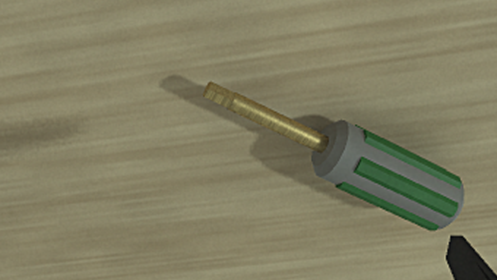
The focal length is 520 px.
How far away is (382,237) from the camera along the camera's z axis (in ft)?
0.788

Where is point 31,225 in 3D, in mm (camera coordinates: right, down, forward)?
(-98, 38, 240)

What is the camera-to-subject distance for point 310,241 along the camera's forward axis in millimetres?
242

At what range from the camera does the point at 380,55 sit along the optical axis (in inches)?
7.46

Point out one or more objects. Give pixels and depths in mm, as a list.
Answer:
- screwdriver [363,165]: 188 mm

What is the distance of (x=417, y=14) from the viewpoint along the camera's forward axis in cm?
18.0

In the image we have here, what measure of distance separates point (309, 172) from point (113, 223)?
3.58 inches

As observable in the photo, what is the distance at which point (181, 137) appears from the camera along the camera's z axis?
0.211 m

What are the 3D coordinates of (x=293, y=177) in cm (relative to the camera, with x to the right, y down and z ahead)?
(1.9, 1.5, 22.2)

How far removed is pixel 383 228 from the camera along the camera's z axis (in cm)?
23.7

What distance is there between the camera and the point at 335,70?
0.634ft

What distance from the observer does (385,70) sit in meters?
0.193
